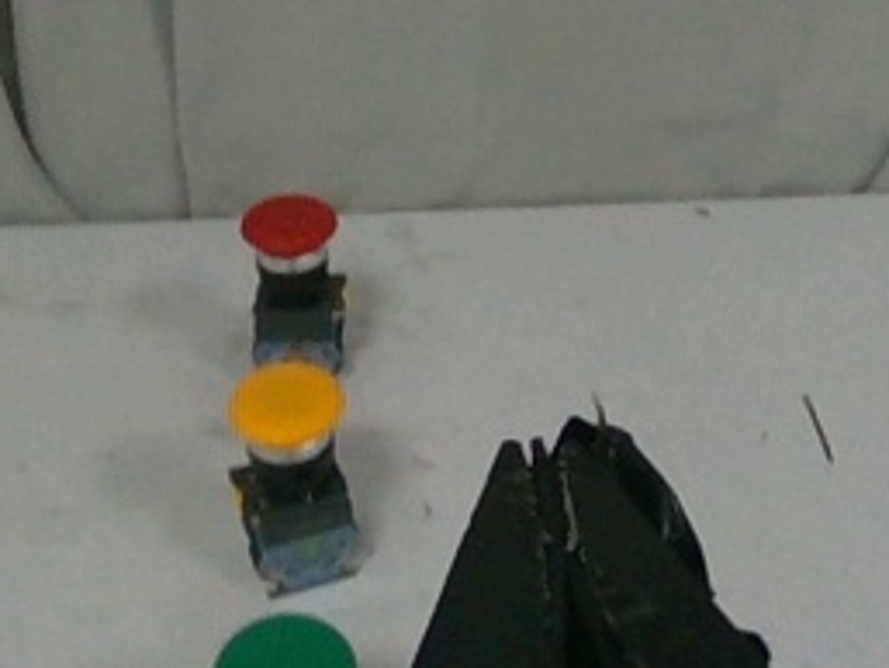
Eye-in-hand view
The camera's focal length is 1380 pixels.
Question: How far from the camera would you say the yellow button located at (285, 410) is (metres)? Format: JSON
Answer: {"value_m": 0.44}

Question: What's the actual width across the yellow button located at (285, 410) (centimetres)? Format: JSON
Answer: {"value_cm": 4}

